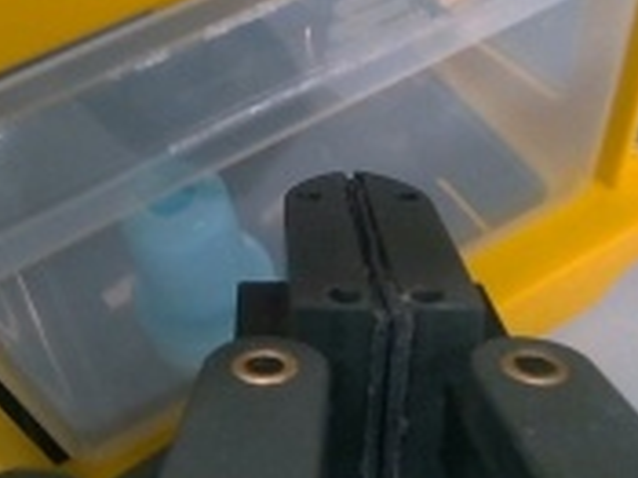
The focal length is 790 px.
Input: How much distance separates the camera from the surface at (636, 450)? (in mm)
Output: 65 mm
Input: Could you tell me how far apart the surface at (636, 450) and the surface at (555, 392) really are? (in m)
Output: 0.009 m
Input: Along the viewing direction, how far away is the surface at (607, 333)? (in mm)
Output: 172 mm
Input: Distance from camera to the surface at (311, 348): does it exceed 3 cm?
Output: yes
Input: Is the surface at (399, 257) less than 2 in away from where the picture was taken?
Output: no
